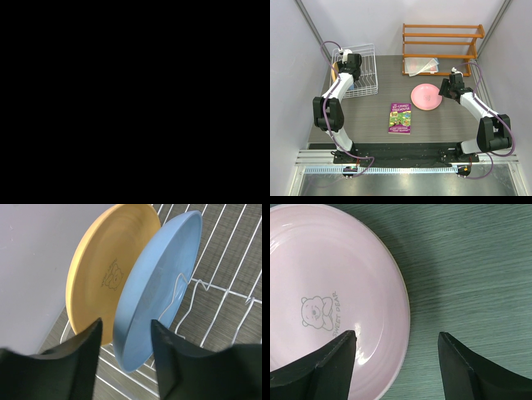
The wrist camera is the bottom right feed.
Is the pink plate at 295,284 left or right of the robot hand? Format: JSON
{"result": "left"}
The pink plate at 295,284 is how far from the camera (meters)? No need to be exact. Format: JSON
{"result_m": 0.24}
